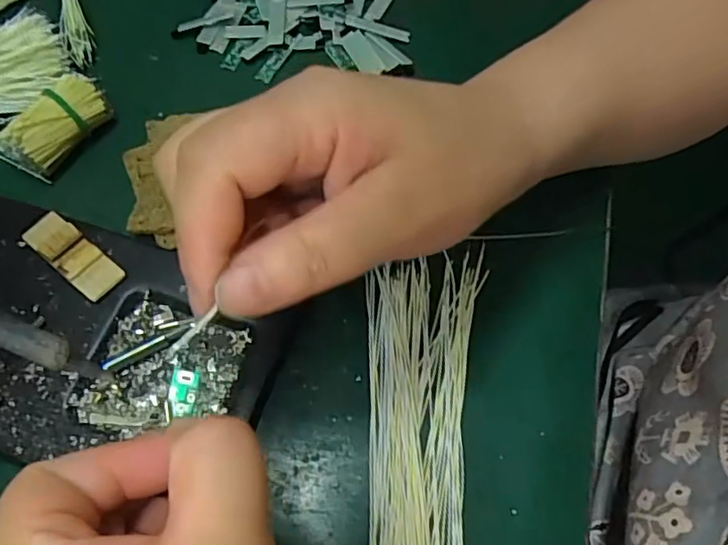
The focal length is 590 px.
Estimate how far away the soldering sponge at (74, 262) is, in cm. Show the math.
Edges: (36, 222), (111, 290)
Real size ≈ 4.4 cm
Apparent size = √((111 − 36)² + (290 − 222)²) = 101 px
Depth = focal length × real size / apparent size = 590 × 4.4 / 101 = 25.7 cm
